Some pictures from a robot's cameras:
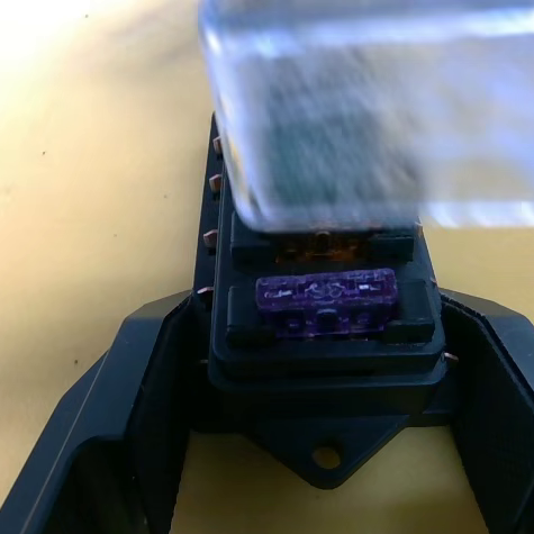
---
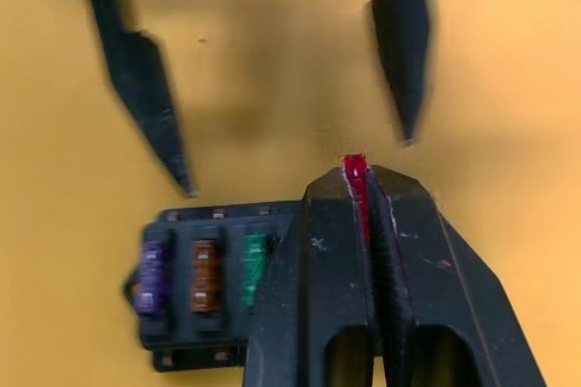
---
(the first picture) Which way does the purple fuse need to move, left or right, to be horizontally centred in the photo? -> Left.
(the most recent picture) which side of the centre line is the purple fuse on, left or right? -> Left.
